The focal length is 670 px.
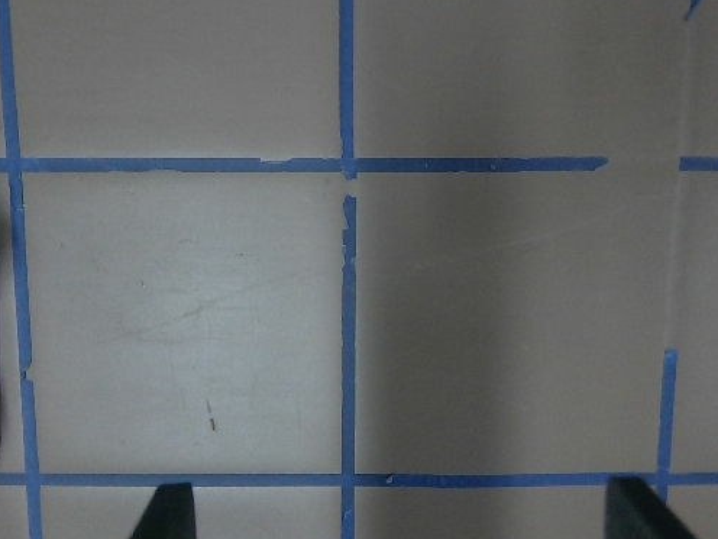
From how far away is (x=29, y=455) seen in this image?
0.509 meters

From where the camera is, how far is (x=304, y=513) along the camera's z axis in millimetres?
521

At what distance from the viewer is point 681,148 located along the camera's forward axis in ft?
1.582

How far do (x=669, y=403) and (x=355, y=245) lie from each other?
265 mm

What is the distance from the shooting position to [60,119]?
469 mm

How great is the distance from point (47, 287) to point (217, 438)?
0.169 metres

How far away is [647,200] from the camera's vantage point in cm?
48.8

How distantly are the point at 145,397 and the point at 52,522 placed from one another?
0.126 meters

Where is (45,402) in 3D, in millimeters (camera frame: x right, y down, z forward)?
(-236, 100, 503)

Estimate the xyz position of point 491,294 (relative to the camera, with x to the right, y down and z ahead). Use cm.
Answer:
(9.7, 1.9, 49.6)

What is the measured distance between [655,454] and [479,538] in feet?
0.486

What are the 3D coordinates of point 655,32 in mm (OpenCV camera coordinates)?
(206, -165, 469)

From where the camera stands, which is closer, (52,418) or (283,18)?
(283,18)

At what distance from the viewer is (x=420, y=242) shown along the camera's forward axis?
489mm

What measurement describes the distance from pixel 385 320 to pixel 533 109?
0.185m

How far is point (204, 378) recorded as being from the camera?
502 millimetres

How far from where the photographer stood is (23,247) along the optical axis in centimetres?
48.3

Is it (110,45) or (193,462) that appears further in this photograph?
(193,462)

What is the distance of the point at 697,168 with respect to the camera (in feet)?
1.591

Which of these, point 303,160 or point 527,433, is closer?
point 303,160

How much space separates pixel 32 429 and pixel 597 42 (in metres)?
0.500
